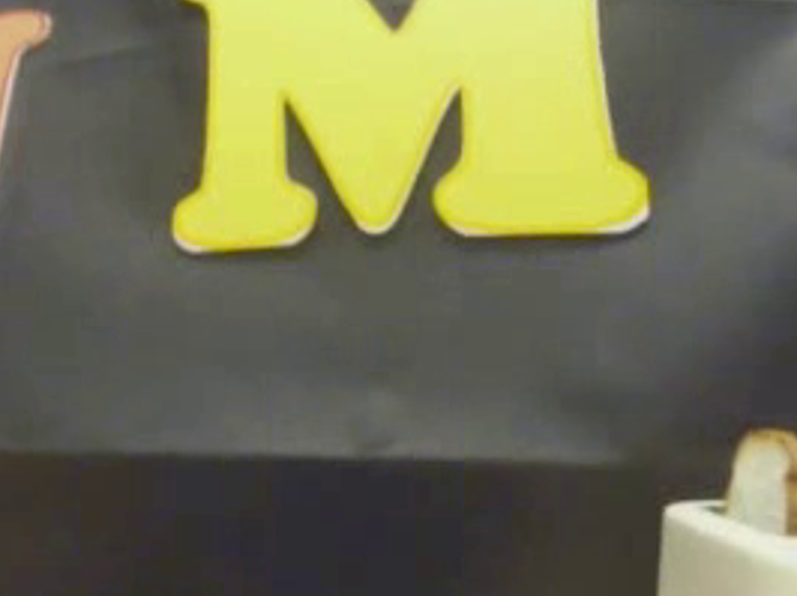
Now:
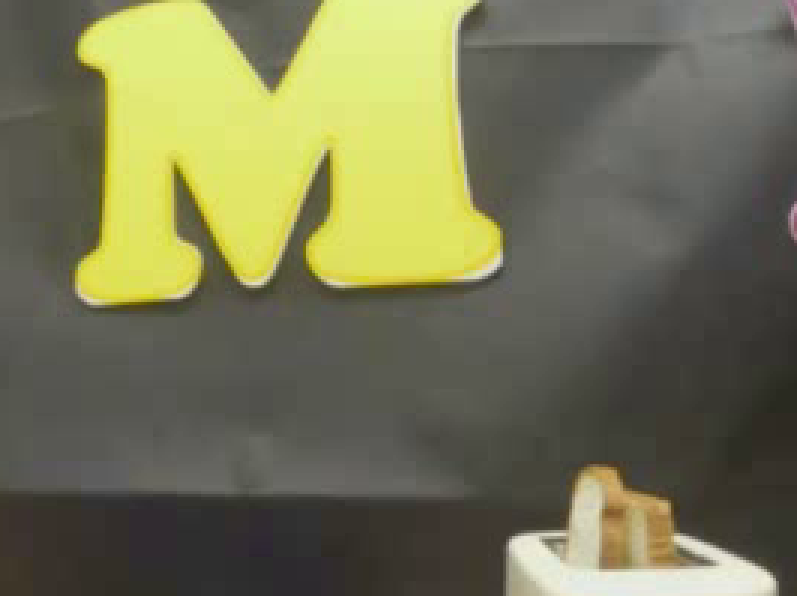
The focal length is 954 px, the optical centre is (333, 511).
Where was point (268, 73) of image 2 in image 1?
[389, 11]
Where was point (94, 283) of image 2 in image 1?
[194, 227]
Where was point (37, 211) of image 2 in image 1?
[127, 152]
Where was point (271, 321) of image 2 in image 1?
[394, 272]
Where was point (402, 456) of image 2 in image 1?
[542, 418]
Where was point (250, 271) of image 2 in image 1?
[371, 216]
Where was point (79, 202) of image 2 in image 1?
[177, 142]
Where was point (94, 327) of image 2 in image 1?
[193, 276]
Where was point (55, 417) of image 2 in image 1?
[150, 372]
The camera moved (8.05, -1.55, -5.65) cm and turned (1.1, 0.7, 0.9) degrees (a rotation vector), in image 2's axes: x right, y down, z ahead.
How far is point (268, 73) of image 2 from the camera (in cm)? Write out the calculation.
Match in image 1: (389, 11)
Lens distortion: too large to triangulate
Depth by eye: about 70.4 cm
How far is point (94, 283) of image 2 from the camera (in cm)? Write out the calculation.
Match in image 1: (194, 227)
Lens distortion: too large to triangulate
Depth by eye: about 75.4 cm
